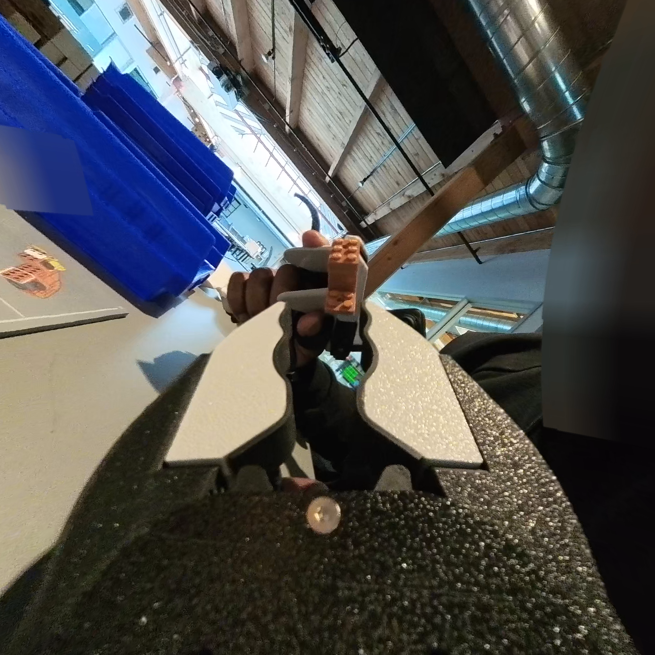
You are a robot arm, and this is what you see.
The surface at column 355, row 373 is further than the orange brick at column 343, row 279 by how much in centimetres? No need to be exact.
451 cm

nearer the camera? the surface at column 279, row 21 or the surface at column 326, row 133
the surface at column 279, row 21

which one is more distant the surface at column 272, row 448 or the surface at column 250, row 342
the surface at column 250, row 342

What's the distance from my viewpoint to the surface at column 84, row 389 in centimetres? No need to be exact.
15 cm

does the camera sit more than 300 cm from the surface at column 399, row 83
no

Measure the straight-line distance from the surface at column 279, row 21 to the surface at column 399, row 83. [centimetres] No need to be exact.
344 cm

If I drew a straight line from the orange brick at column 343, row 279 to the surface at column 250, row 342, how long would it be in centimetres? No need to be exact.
7 cm

